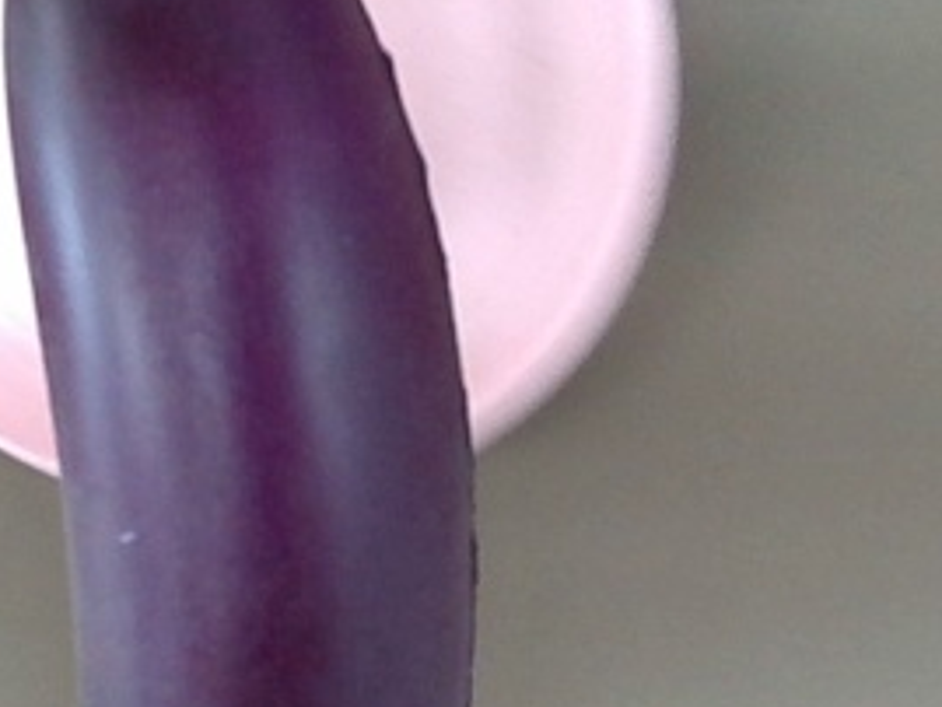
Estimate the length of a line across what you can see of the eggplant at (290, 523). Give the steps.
Physical size: about 3.8 cm
Edge pixels: (68, 536), (470, 513)
Apparent size = sqrt((470 - 68)^2 + (536 - 513)^2) = 403 px
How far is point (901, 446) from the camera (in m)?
0.346
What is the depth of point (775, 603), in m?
0.371
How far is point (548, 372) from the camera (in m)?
0.310
